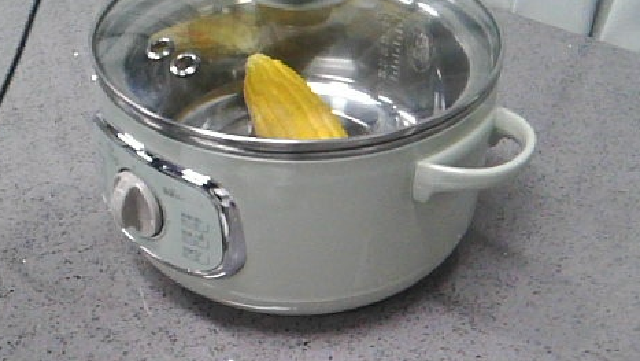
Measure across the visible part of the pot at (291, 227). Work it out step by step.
Actual size ~ 23.4 cm
Edge pixels: (99, 135), (533, 135)
Apparent size = 533 - 99 = 434 px
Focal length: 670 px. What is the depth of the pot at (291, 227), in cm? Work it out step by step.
Distance from the camera = focal length * actual size / apparent size = 670 * 23.4 / 434 = 36.1 cm
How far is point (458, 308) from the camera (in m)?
0.433
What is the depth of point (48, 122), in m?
0.581
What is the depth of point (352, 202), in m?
0.341
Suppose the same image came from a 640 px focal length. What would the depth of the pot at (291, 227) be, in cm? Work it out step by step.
Distance from the camera = focal length * actual size / apparent size = 640 * 23.4 / 434 = 34.5 cm
